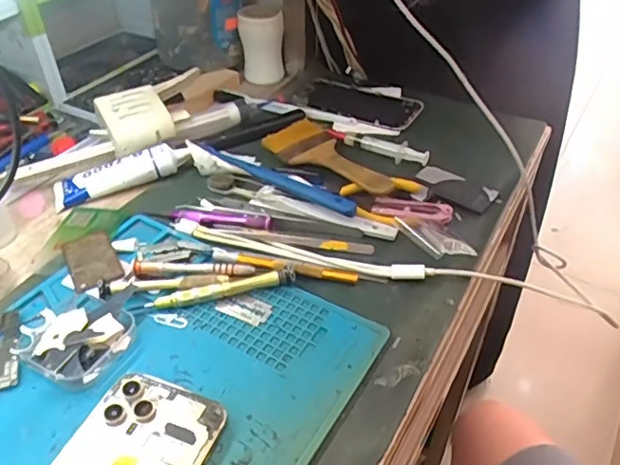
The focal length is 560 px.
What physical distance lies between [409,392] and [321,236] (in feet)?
0.517

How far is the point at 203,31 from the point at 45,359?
0.432 metres

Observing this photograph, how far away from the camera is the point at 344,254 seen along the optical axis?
0.449 meters

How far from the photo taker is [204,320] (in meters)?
0.403

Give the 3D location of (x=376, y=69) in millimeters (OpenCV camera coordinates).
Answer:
(79, -193, 659)

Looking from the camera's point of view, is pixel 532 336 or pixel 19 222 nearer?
pixel 19 222

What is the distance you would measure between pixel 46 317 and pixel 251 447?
171 millimetres

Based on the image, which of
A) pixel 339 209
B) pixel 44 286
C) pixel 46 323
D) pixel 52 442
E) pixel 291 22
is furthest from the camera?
pixel 291 22

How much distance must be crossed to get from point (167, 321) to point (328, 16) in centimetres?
39.3

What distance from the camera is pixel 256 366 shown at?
1.219 ft

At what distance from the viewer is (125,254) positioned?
44.9 cm

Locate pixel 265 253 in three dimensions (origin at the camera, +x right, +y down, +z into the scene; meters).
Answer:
(-0.036, 0.017, 0.449)

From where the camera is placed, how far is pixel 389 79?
651 millimetres

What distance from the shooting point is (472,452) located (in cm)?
66.3

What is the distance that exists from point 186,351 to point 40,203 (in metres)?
0.237

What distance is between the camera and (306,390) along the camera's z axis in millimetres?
357

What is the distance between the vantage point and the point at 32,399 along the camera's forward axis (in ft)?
1.155

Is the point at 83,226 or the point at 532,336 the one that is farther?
the point at 532,336

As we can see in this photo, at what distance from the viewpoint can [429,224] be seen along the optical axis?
470 mm

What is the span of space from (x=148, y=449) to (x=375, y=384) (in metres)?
0.145

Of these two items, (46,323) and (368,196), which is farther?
(368,196)

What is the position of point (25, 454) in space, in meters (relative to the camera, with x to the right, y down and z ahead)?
(-0.166, 0.129, 0.325)

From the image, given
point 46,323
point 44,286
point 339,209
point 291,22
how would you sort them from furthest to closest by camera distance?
point 291,22 > point 339,209 > point 44,286 > point 46,323
